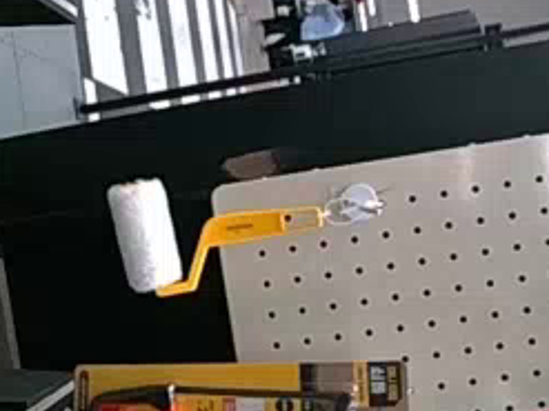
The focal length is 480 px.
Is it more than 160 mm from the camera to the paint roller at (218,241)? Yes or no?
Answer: yes
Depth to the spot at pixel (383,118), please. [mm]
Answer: Roughly 480 mm.
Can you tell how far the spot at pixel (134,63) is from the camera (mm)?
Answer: It's 3029 mm away.
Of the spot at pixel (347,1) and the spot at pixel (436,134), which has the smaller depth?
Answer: The spot at pixel (436,134) is closer to the camera.
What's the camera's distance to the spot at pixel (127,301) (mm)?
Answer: Close to 534 mm.
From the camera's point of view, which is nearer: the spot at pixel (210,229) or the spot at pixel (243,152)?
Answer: The spot at pixel (210,229) is nearer the lens.
